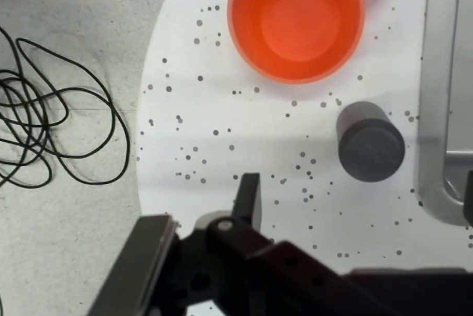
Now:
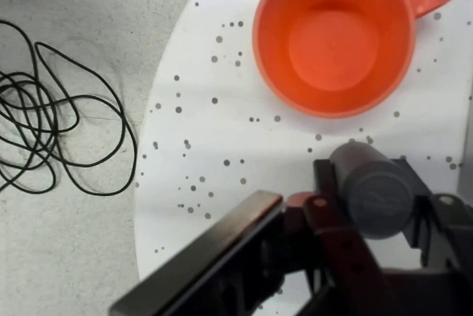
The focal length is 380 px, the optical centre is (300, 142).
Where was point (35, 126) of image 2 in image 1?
[25, 121]
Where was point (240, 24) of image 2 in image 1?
[217, 7]
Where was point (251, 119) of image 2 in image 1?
[234, 92]
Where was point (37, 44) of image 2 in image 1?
[18, 41]
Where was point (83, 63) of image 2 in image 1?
[66, 56]
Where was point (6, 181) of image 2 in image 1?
[2, 178]
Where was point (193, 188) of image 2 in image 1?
[188, 157]
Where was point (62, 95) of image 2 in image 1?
[49, 90]
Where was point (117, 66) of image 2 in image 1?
[101, 56]
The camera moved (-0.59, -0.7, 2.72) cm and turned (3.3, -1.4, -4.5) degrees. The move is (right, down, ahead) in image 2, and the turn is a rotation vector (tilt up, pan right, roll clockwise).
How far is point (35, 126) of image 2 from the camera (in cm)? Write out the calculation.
Same point in image 1: (25, 121)
Lens distortion: small
With the camera's turn undone = (25, 121) rotated by (-3.3, 1.4, 4.5) degrees = (41, 122)
Shift in x = 41 - 35 = 6 px, too small to triangulate
Estimated depth: about 83.0 cm
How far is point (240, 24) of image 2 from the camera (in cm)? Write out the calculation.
Same point in image 1: (217, 7)
Lens distortion: small
With the camera's turn undone = (217, 7) rotated by (-3.3, 1.4, 4.5) degrees = (238, 26)
Shift in x = 238 - 240 = -2 px, too small to triangulate
Estimated depth: about 18.0 cm
